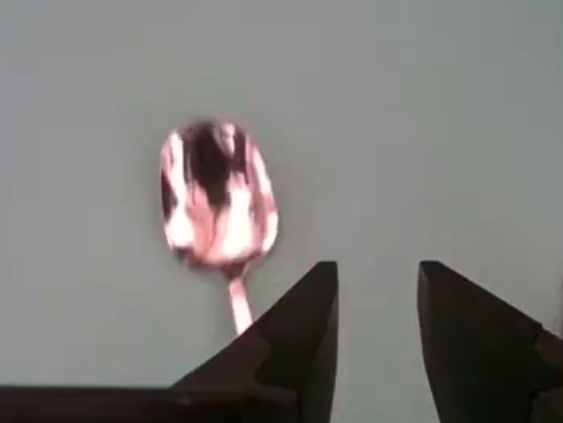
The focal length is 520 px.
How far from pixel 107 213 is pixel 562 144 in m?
0.18

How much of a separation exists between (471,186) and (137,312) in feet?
0.43

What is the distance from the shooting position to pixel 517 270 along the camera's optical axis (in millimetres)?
190

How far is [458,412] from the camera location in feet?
0.26

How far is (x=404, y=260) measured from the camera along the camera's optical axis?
7.35 inches

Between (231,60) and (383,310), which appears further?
(231,60)

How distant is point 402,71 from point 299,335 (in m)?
0.16

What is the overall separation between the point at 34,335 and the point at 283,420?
0.14 meters

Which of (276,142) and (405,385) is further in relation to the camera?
(276,142)

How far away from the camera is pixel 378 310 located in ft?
0.59

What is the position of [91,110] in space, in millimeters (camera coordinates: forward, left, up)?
(191, 68, 36)

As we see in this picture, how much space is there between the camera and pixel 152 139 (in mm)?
190

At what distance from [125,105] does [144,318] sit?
0.08 m

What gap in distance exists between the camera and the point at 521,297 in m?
0.19

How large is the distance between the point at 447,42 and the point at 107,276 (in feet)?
0.54

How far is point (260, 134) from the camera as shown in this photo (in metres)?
0.20

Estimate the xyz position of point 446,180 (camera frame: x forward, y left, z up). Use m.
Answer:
(0.198, -0.064, 0.012)

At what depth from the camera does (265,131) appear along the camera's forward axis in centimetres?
19.6

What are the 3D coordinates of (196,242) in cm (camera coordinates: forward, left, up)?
(17.4, 2.8, -1.0)

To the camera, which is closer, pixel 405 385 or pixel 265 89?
pixel 405 385

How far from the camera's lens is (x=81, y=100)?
0.19m
